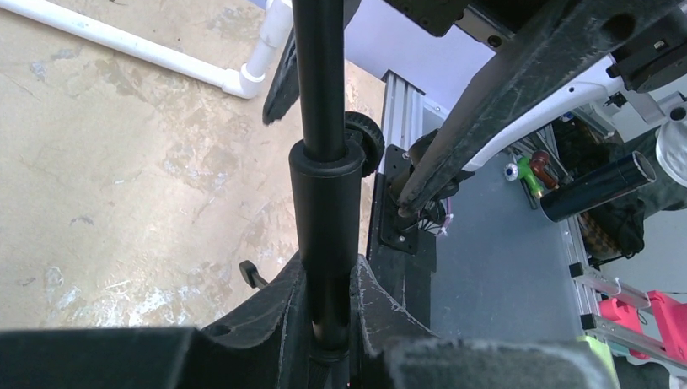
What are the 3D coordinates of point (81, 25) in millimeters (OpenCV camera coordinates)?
(-313, -201, 439)

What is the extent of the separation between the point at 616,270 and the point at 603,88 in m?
1.39

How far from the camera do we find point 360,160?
0.09m

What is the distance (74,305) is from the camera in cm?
33.6

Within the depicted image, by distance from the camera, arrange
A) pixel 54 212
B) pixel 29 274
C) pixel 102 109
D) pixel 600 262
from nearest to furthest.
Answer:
pixel 29 274 < pixel 54 212 < pixel 102 109 < pixel 600 262

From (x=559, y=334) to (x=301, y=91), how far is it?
768 mm

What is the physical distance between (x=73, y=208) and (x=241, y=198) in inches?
6.86

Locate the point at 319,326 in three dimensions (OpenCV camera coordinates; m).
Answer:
(-0.008, 0.045, 0.122)

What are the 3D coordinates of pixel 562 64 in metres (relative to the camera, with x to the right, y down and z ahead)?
(0.062, -0.037, 0.101)

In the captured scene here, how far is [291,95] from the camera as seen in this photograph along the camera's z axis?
12.5 cm

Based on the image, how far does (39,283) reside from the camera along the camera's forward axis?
33.1cm

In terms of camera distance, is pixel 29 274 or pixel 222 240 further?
pixel 222 240

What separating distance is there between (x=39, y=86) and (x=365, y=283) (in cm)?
48.1

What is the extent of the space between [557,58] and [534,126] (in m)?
0.37

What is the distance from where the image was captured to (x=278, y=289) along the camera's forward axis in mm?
99

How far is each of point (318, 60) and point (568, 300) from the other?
83.7 cm

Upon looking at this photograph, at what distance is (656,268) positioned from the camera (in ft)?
4.44

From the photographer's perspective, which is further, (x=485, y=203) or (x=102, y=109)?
(x=485, y=203)

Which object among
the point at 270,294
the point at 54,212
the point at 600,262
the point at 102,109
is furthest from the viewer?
the point at 600,262

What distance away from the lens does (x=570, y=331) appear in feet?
2.24

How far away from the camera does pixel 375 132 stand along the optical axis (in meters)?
0.11

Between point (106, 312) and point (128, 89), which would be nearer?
point (106, 312)

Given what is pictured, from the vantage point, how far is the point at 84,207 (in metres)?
0.38
